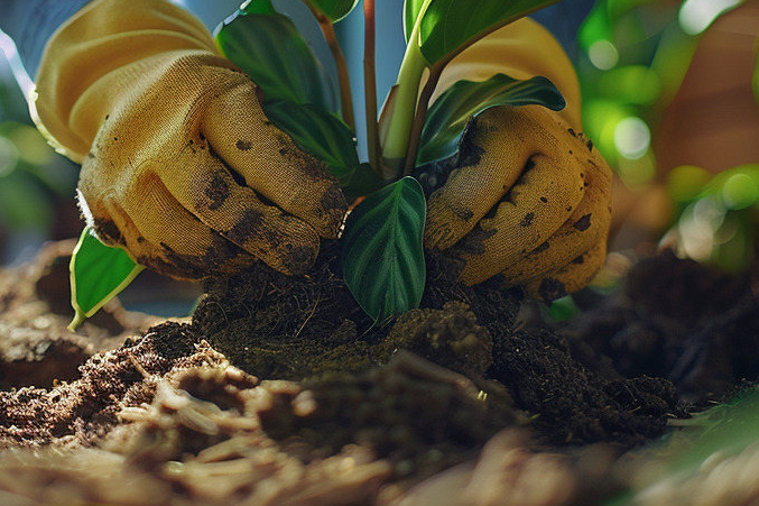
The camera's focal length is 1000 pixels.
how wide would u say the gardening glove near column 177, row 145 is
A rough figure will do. About 104 millimeters.
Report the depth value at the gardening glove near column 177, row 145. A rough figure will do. Maybe 466 millimeters.
